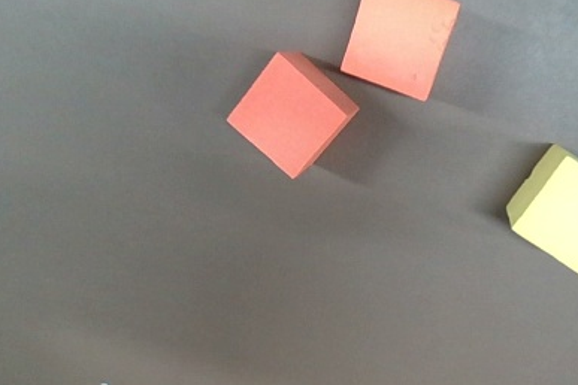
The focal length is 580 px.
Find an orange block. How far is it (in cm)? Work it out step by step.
Position in the image: (294, 109)
Edge pixels: (257, 81), (328, 143)
Apparent size = sqrt((328 - 257)**2 + (143 - 81)**2) = 94 px
Actual size ~ 6.3 cm
Distance from the camera = focal length * actual size / apparent size = 580 * 6.3 / 94 = 38.9 cm
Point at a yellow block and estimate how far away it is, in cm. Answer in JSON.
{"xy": [569, 211], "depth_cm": 37.7}
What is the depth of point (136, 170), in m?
0.48
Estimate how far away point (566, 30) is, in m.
0.40
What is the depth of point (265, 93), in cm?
38.9
